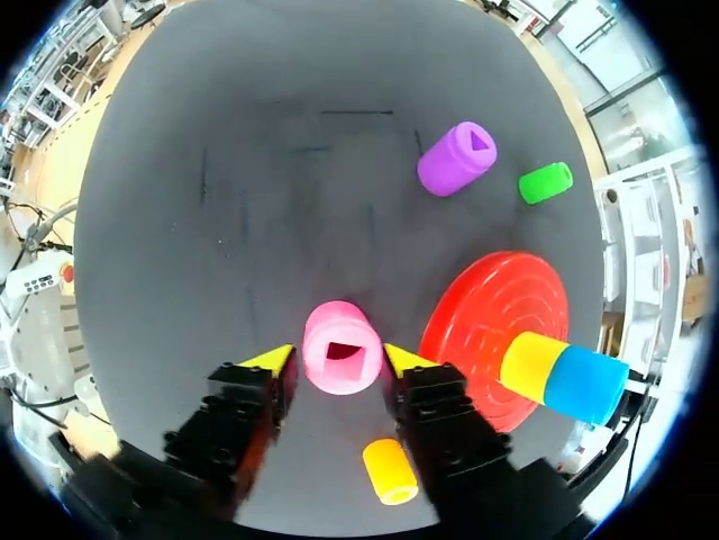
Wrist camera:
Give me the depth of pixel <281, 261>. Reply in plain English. Depth: 14.4 cm.
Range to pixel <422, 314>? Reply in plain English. 15.2 cm, roughly.
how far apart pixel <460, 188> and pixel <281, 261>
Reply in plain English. Roughly 12.9 cm.
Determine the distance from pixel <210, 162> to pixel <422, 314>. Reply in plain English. It comes to 18.4 cm.
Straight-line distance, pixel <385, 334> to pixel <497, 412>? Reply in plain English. Looks like 11.9 cm.
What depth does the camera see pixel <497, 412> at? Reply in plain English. I'd estimate 13.2 cm.
